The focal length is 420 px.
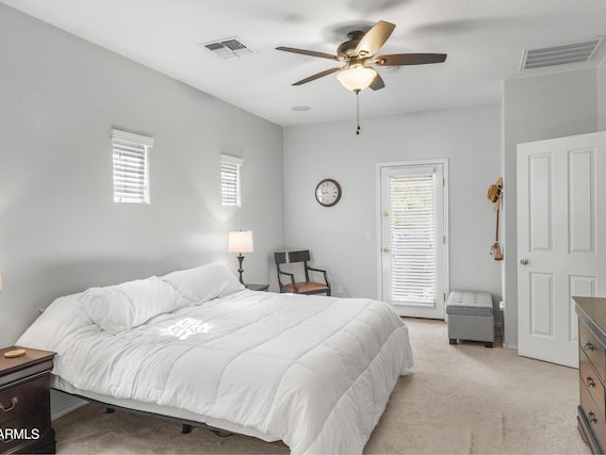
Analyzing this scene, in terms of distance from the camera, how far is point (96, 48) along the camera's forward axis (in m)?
3.37

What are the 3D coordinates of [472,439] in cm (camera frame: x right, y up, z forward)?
(107, -134, 262)

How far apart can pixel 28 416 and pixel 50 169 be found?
1638 millimetres

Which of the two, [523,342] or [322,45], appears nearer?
[322,45]

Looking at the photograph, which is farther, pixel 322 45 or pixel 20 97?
pixel 322 45

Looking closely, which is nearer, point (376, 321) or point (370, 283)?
point (376, 321)

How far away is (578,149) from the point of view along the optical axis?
3727 mm

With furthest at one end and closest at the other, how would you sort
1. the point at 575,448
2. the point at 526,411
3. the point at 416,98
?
1. the point at 416,98
2. the point at 526,411
3. the point at 575,448

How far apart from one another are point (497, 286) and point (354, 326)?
10.5 ft

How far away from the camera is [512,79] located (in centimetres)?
427

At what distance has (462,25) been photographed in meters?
3.06

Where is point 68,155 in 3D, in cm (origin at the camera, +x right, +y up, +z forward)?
(-177, 55, 314)

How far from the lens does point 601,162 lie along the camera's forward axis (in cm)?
360

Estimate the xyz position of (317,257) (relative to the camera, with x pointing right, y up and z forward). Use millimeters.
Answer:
(225, -450, 6273)

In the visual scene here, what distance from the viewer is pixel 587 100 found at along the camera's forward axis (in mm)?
4024

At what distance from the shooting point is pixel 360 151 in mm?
5975

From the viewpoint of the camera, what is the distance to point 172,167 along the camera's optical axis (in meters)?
4.15

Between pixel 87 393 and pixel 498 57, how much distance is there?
4.15 metres

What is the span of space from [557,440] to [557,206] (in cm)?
214

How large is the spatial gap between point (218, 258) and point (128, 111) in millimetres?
1875

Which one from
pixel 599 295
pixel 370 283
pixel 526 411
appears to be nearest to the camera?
pixel 526 411

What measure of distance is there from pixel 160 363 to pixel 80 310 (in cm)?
86

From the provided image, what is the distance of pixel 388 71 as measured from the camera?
401cm
